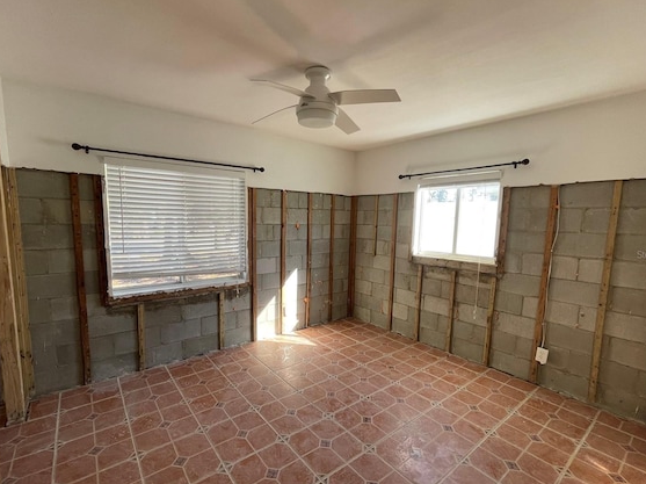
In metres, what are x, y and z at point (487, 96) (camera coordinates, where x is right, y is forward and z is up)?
(1.36, 2.69, 1.20)

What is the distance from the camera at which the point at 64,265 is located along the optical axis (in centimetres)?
259

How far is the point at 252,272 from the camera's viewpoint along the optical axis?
3.80 metres

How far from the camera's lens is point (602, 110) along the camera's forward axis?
2715 millimetres

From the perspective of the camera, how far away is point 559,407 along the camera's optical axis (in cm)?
271

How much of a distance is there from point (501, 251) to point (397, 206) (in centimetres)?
143

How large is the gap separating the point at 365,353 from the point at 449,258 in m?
1.52

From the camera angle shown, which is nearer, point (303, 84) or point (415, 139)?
point (303, 84)

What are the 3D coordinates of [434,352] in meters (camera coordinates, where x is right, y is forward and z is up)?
(1.35, 3.78, -1.36)

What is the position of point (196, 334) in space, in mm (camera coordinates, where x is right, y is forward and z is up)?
(-1446, 3391, -1062)

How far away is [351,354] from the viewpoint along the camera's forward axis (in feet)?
11.9

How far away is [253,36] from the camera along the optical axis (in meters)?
1.79

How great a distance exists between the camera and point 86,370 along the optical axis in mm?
2717

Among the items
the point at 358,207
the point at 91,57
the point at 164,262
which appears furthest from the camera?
the point at 358,207

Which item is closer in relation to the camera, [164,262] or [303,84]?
[303,84]

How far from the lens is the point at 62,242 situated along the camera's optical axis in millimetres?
2573

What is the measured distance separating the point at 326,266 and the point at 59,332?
10.4 ft

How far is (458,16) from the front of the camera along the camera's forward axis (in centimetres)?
165

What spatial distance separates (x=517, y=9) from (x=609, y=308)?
2505mm

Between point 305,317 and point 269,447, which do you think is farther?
point 305,317

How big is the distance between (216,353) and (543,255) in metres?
3.58

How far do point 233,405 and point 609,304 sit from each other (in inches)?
130

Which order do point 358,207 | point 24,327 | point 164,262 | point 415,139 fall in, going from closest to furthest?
1. point 24,327
2. point 164,262
3. point 415,139
4. point 358,207
